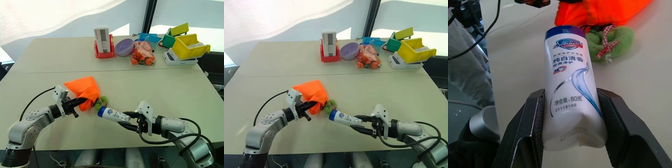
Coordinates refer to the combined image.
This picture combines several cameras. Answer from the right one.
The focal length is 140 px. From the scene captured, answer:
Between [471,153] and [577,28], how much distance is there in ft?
1.032

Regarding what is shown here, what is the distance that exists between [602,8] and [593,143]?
0.192 metres

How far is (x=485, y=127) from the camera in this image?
329 millimetres

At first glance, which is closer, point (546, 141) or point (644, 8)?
point (546, 141)

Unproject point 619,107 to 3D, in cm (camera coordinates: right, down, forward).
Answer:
(2.9, 1.1, 6.6)

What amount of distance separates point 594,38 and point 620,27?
0.123 feet

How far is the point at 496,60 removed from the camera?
0.839ft

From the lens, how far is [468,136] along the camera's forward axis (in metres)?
0.332

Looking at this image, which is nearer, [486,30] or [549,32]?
[549,32]

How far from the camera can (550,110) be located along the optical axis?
76 mm

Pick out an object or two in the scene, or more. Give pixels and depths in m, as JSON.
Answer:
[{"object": "green ball", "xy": [609, 42], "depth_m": 0.189}]

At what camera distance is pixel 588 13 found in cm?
20.3

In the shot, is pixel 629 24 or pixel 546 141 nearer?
pixel 546 141

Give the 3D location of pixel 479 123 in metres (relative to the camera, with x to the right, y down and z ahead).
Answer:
(-0.191, 0.097, 0.333)

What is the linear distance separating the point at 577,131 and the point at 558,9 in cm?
20.1

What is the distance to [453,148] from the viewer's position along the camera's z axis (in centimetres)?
27.6

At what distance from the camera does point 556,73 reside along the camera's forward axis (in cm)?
8.7

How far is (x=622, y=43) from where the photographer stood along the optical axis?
0.586ft
